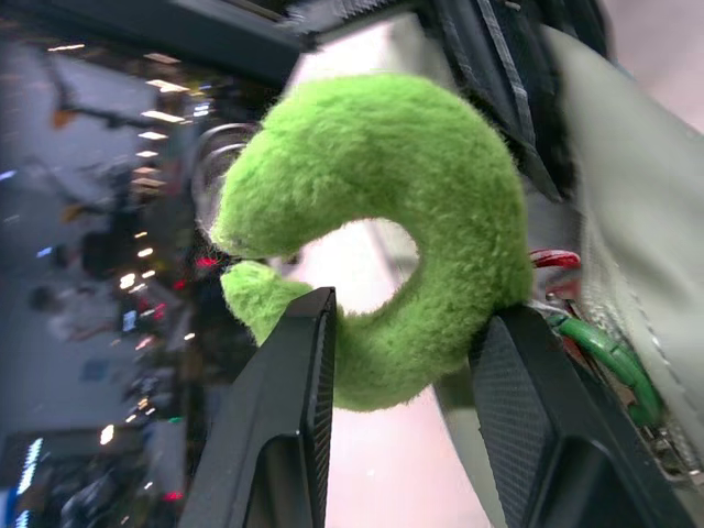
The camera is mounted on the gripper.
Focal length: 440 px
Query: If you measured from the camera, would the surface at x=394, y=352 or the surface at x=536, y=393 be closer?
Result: The surface at x=536, y=393.
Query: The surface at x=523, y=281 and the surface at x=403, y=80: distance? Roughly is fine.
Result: 0.04 m.
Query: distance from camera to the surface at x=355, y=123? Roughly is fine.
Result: 0.07 m.
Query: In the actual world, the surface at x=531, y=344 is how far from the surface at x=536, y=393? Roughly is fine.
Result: 0.01 m.
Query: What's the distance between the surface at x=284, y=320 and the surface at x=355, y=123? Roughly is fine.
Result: 0.04 m.
